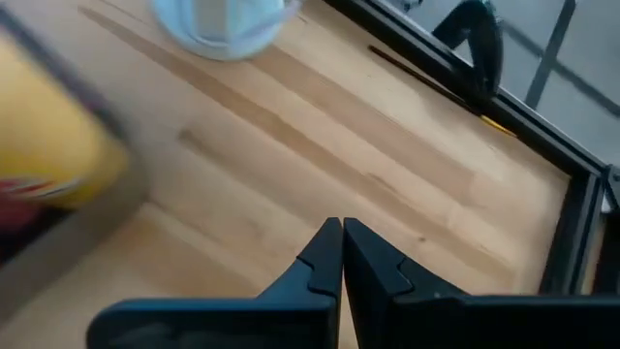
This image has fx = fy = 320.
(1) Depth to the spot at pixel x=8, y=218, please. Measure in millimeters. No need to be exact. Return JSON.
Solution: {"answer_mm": 195}
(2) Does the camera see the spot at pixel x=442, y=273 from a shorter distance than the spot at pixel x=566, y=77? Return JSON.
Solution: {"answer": true}
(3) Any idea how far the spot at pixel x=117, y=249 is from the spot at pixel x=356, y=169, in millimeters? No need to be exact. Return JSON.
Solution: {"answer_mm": 184}
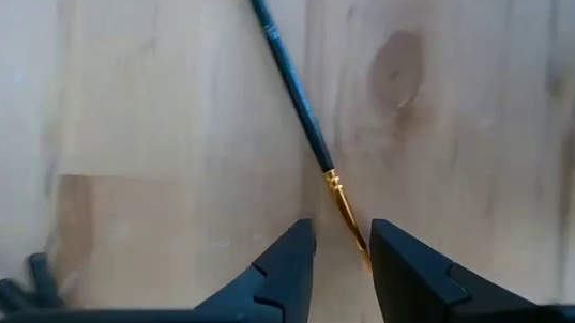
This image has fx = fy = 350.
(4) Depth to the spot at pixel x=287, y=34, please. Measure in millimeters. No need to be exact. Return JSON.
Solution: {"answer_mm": 92}
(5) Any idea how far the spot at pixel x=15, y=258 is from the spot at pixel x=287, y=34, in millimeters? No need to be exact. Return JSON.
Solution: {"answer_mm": 99}
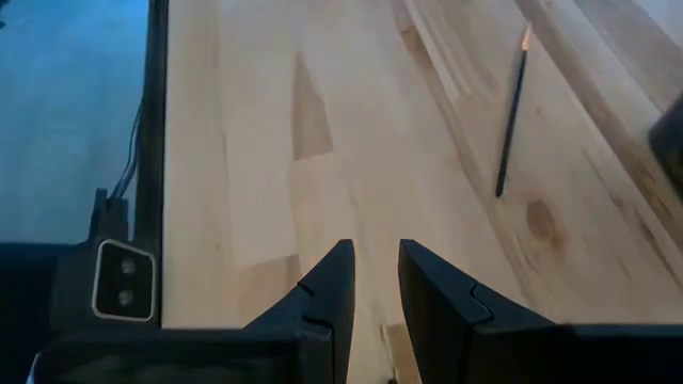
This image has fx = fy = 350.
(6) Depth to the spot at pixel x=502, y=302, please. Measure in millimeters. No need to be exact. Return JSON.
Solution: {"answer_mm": 65}
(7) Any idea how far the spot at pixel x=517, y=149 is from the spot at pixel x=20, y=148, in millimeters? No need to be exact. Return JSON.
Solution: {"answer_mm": 1884}
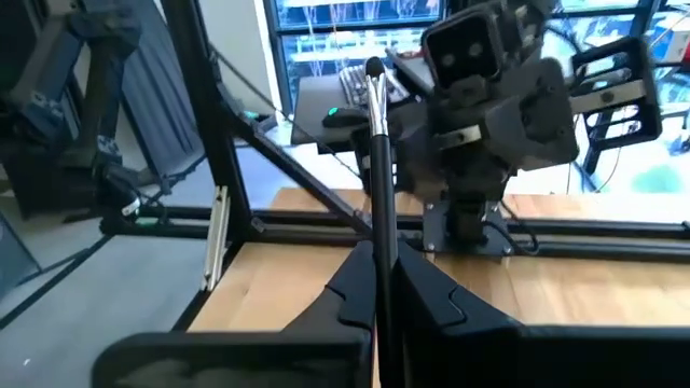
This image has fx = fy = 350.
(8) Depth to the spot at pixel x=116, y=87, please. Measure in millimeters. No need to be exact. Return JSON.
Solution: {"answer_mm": 588}
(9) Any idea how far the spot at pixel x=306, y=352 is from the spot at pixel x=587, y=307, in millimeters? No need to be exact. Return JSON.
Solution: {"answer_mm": 506}
